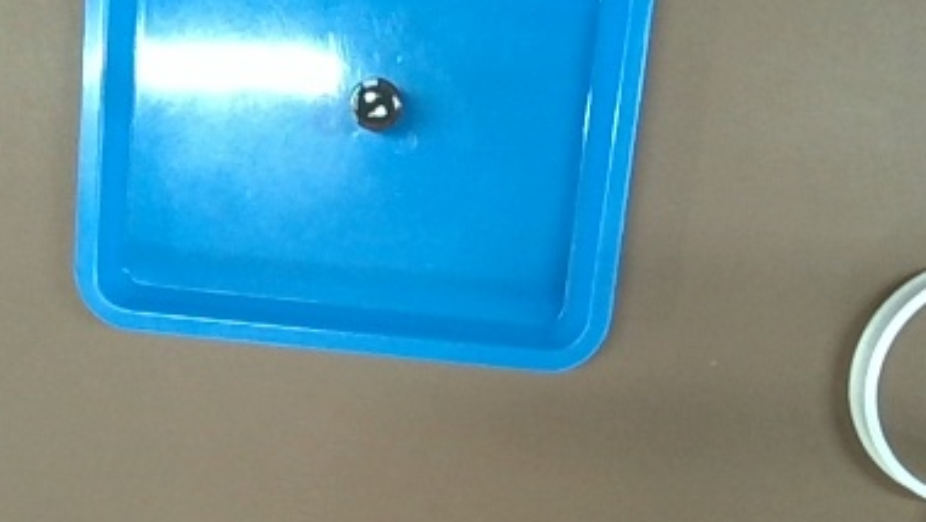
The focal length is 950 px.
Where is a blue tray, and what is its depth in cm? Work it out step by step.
Location: (125, 264)
Opposite edges: (81, 101), (632, 156)
Apparent size = sqrt((632 - 81)^2 + (156 - 101)^2) = 554 px
Actual size ≈ 33.4 cm
Distance = focal length * actual size / apparent size = 950 * 33.4 / 554 = 57.3 cm
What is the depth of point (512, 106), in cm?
58.9
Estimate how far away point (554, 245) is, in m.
0.60
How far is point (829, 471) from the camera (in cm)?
62.8
